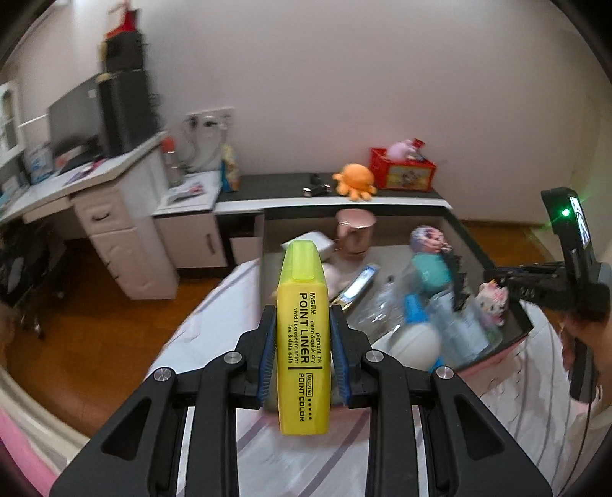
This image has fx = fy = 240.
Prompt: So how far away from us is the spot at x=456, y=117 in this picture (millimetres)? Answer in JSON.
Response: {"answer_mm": 1038}

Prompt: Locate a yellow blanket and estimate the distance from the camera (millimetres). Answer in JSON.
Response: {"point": null, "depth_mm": null}

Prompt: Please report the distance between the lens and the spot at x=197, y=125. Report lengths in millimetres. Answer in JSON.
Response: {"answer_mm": 989}

